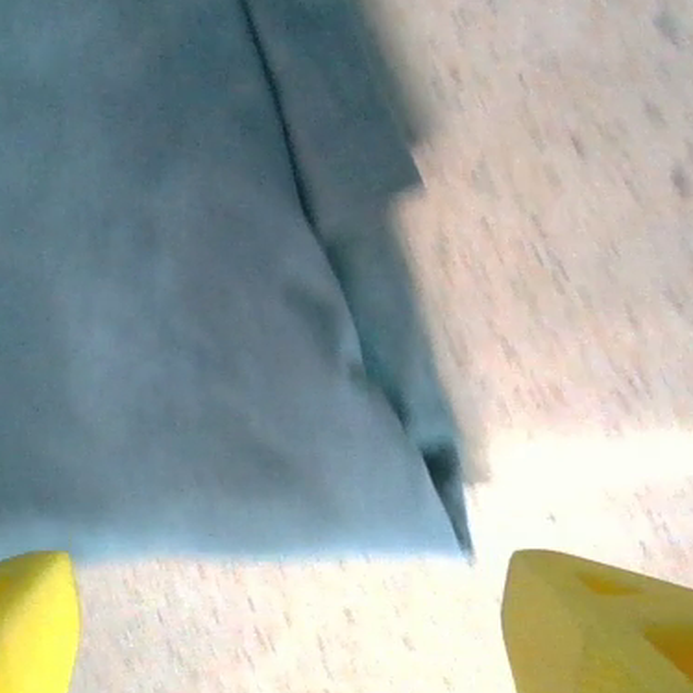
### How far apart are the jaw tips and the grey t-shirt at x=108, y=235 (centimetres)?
14.9 cm

